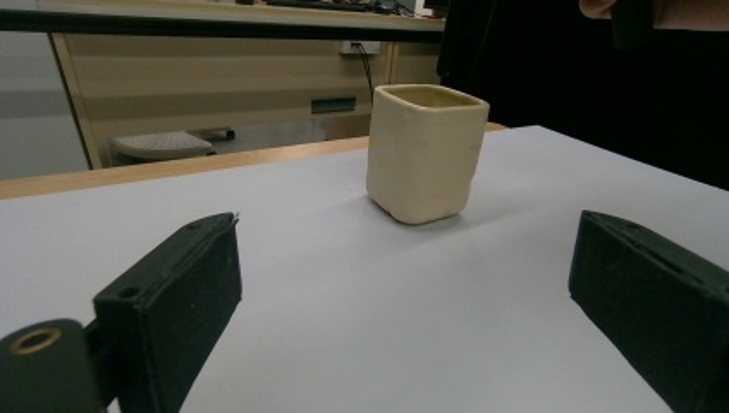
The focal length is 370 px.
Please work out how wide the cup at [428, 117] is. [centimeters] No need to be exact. roughly 10 cm
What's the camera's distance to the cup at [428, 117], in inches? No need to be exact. It's roughly 11 in from the lens.
